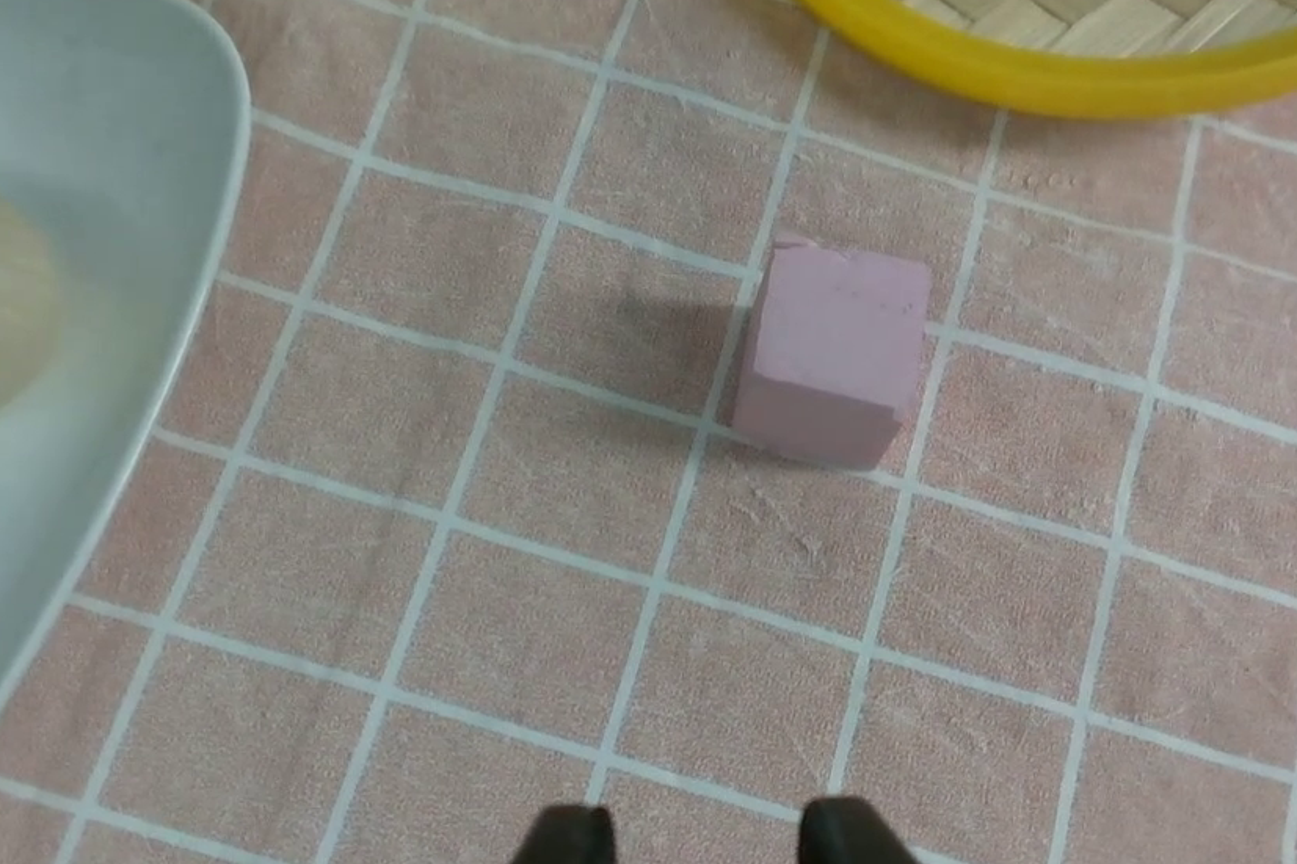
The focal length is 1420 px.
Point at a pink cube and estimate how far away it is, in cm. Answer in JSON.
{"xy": [825, 403], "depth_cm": 29.4}
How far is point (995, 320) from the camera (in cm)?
33.5
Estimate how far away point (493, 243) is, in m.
0.332
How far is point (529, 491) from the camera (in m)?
0.313
